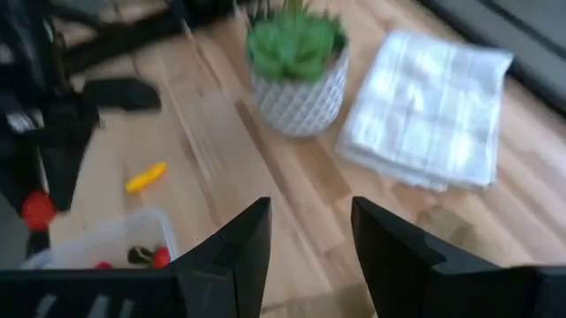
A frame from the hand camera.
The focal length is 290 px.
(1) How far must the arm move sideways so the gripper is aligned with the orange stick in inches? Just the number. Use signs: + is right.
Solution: -8.7
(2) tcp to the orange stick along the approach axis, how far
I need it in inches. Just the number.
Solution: 11.3
